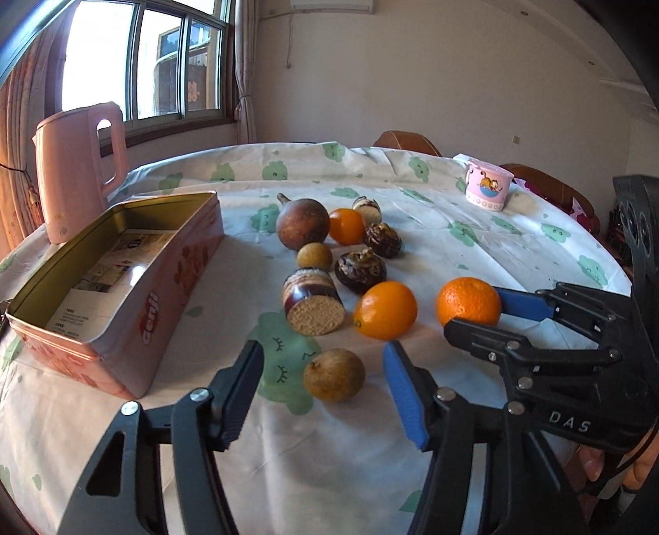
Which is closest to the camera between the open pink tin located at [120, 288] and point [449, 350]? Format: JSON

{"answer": "point [449, 350]"}

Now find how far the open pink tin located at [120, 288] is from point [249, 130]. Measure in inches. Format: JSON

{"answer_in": 92.3}

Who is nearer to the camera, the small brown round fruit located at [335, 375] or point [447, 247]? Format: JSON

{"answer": "small brown round fruit located at [335, 375]"}

